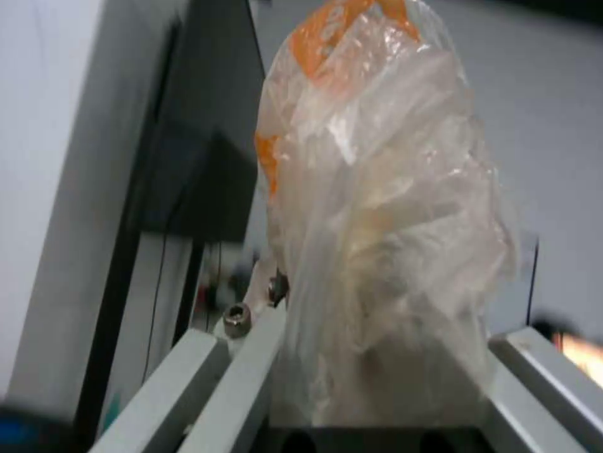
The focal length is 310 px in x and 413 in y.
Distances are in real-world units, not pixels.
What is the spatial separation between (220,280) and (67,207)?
1.27m

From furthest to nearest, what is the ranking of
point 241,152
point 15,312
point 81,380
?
point 241,152
point 81,380
point 15,312

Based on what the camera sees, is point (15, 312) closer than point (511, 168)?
Yes

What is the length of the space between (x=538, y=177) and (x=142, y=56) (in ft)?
9.80

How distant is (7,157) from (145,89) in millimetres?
326

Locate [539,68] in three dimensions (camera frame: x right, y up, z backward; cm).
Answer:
(204.8, 102.1, -259.2)

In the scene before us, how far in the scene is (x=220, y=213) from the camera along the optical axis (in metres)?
1.05

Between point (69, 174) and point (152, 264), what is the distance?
1.286 feet

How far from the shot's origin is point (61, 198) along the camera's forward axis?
26.68 inches

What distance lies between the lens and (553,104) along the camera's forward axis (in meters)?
2.56

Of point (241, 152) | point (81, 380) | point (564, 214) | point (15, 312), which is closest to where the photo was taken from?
point (15, 312)

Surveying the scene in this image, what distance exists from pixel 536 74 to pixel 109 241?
3.25 meters

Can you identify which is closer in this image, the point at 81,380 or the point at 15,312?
the point at 15,312

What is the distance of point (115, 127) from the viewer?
777 mm

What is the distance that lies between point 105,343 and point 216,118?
1.730 ft

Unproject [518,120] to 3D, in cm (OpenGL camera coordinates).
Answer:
(185.8, 67.8, -258.4)

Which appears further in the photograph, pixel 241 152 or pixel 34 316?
pixel 241 152

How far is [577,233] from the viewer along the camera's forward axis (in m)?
2.45

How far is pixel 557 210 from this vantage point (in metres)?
2.50

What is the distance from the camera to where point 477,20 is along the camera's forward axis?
263.4cm

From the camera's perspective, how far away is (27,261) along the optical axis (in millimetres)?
659

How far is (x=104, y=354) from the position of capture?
0.77 metres

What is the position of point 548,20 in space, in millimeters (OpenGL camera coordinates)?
(2111, 1315, -2568)
